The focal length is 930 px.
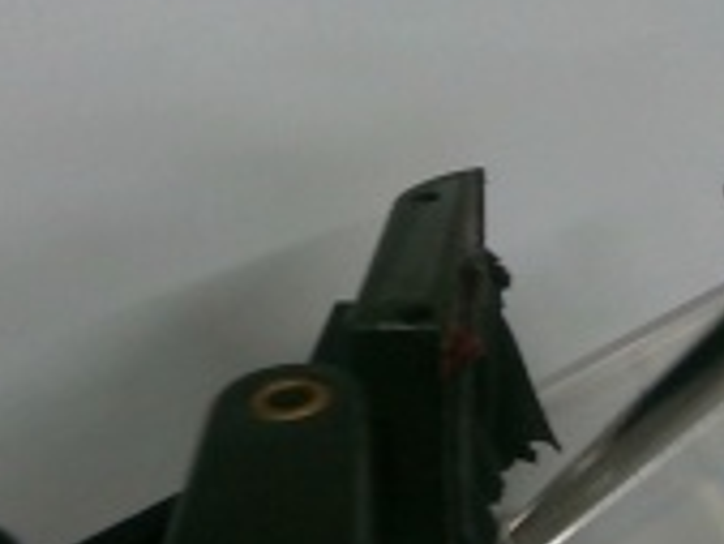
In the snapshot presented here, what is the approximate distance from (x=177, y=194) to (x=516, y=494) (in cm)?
6.4

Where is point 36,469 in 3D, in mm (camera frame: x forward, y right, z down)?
(119, -37, 23)

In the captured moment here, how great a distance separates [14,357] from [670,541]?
0.292 feet

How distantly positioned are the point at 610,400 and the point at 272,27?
0.08 metres

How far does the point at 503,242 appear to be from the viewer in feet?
0.48

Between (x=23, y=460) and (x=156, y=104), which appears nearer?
(x=23, y=460)

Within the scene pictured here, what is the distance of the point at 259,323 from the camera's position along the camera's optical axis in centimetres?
13.2

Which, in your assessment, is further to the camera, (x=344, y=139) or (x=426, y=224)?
(x=344, y=139)

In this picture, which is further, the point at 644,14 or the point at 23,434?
the point at 644,14

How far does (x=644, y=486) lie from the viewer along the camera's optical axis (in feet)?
0.42

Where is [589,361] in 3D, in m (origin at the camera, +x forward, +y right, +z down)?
(0.137, 0.034, 0.014)

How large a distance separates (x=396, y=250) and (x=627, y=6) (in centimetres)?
11.7

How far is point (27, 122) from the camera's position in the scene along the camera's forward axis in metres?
0.14

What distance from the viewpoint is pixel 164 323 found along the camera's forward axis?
130mm

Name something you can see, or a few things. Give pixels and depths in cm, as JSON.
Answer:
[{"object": "small metal pin", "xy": [670, 400], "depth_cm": 7.3}]

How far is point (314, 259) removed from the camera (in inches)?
5.44

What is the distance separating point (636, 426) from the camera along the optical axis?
7.7cm

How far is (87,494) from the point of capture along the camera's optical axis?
0.387 feet
